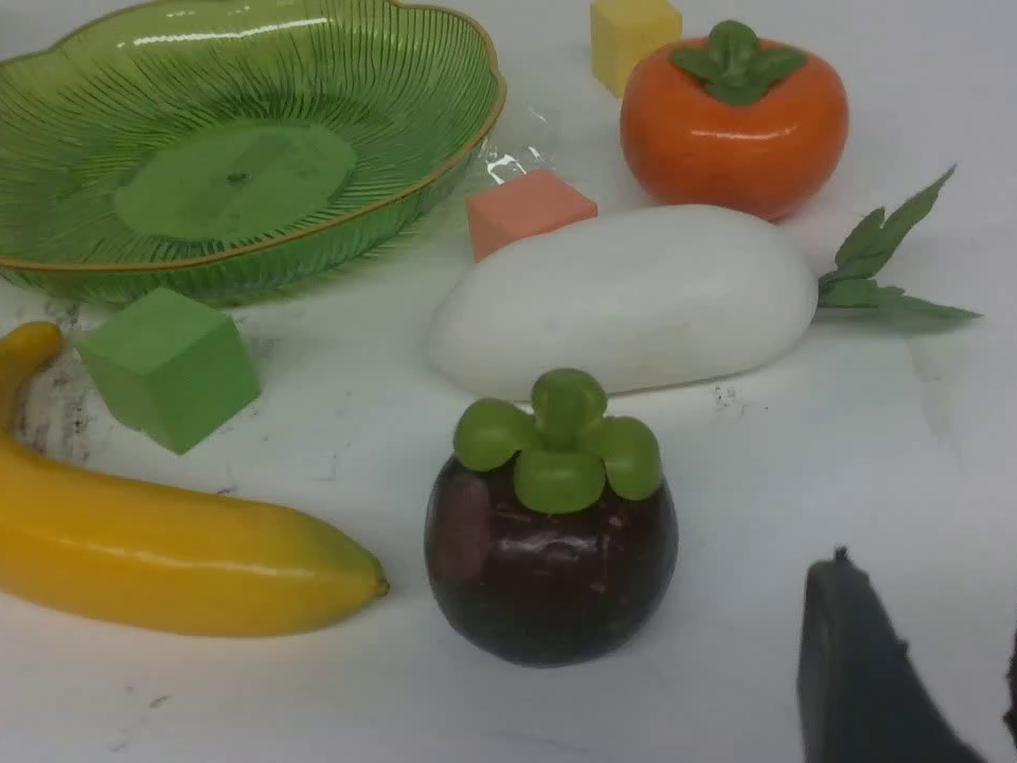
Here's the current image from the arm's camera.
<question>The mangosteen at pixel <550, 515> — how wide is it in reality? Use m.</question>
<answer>0.06 m</answer>
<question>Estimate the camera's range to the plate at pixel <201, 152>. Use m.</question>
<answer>0.45 m</answer>
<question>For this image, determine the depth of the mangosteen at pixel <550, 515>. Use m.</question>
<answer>0.22 m</answer>
